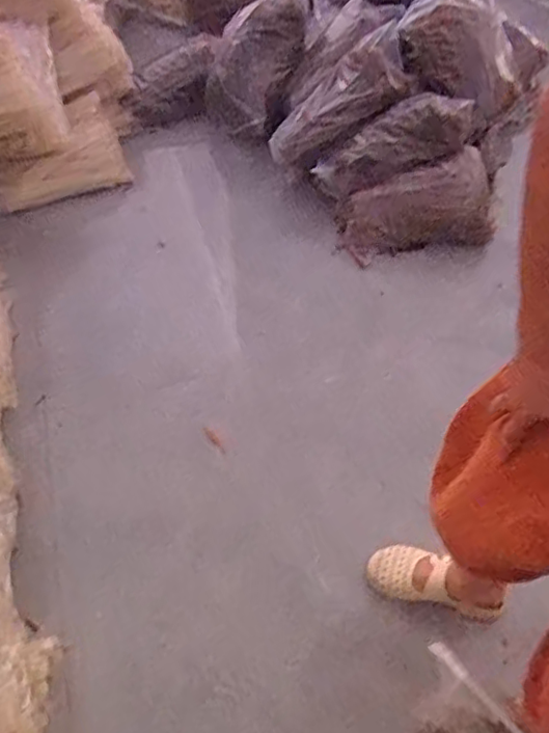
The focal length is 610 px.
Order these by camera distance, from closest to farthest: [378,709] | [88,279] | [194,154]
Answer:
[378,709] → [88,279] → [194,154]

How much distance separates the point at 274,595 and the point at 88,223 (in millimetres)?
1062

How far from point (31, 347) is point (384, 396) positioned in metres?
0.803

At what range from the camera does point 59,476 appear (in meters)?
1.214

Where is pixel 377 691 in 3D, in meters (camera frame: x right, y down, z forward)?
(0.174, 0.551, 1.044)

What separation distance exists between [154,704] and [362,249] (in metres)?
1.100

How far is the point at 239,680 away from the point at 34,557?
42.9cm

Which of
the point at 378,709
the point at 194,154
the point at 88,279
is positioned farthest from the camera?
the point at 194,154

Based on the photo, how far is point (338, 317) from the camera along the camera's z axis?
59.10 inches

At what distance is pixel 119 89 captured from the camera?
175.0 centimetres

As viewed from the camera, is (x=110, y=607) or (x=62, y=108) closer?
(x=110, y=607)

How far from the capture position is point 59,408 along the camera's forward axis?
1.338m

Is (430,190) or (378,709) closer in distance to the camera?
(378,709)

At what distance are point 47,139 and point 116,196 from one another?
8.76 inches

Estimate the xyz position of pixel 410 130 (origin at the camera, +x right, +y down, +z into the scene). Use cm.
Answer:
(34.9, -60.6, 156.1)

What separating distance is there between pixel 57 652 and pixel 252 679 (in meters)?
0.329

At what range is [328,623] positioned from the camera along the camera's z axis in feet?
3.582

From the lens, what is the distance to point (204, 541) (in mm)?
1178

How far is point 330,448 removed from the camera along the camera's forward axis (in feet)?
4.289

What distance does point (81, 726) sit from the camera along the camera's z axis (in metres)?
0.977

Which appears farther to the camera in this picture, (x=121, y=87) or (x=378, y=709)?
(x=121, y=87)

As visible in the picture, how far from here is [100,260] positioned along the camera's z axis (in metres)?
1.594

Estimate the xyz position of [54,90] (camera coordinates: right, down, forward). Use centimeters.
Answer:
(-57.9, -72.5, 159.8)
